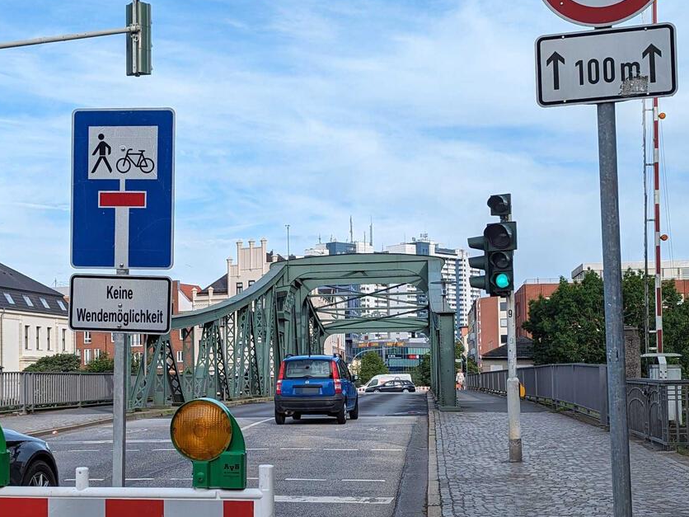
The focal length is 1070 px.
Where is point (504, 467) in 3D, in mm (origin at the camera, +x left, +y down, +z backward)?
(-2007, 2629, -13572)

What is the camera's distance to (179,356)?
4363 centimetres

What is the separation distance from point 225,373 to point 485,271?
1169 inches

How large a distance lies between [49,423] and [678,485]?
1988 centimetres

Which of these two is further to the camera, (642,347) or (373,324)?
(373,324)

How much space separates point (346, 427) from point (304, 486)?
12428mm

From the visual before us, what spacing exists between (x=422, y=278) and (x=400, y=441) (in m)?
25.3

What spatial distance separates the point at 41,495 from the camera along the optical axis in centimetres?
337

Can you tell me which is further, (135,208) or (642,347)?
(642,347)

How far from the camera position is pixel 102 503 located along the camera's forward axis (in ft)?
10.8

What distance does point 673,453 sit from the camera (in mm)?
15111

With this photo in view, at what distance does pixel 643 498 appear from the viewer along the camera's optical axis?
10197mm

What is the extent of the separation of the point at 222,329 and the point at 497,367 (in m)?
39.9

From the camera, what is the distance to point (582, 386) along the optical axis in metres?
25.6

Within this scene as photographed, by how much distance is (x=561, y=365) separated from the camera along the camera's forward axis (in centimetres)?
2999

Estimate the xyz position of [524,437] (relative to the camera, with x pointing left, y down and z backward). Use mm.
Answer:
(-3105, 3110, -18761)

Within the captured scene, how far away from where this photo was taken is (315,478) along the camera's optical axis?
13018mm

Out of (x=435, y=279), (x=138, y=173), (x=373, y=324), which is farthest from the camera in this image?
(x=373, y=324)

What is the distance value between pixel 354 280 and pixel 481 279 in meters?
32.6

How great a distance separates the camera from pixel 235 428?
323 cm

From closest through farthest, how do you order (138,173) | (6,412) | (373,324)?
1. (138,173)
2. (6,412)
3. (373,324)

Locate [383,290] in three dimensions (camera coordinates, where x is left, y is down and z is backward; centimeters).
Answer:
(-229, 196, -6474)
